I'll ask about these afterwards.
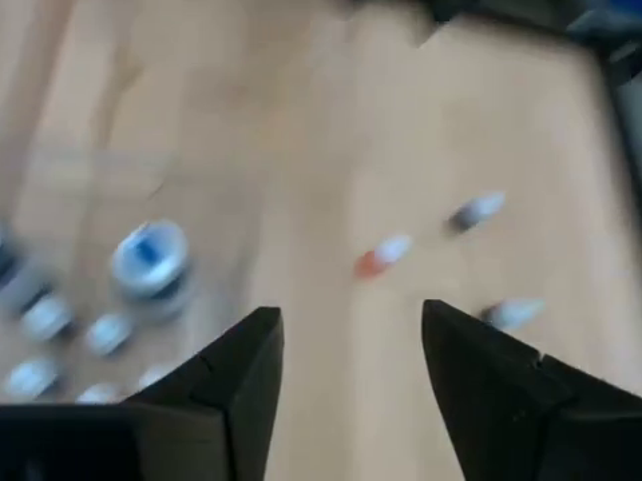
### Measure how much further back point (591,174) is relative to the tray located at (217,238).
About 12.3 centimetres.

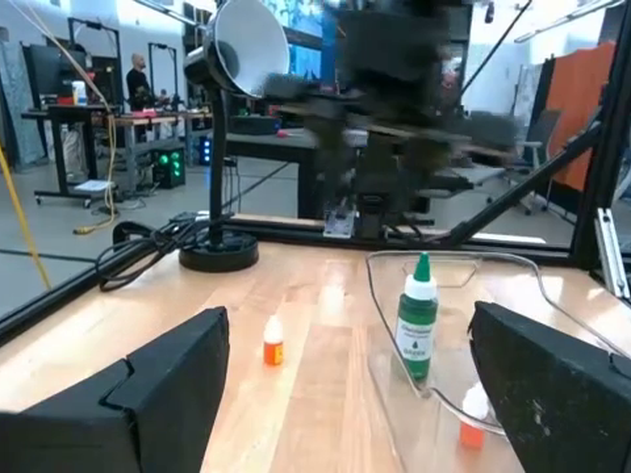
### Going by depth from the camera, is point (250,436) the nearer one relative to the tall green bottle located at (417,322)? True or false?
True.

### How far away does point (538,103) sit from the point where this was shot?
About 435.1 centimetres.

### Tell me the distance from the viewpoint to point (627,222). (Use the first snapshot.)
About 41.7 centimetres.

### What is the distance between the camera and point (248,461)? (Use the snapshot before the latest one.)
About 7.1 centimetres.

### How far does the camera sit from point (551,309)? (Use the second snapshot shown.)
About 57.7 centimetres.

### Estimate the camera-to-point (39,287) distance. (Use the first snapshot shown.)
About 22.7 centimetres.

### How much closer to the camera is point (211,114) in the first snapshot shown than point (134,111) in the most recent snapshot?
431.5 centimetres.

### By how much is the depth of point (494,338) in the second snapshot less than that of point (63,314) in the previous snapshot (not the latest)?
13.5 centimetres.

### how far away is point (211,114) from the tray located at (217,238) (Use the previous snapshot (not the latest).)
About 10.2 centimetres.

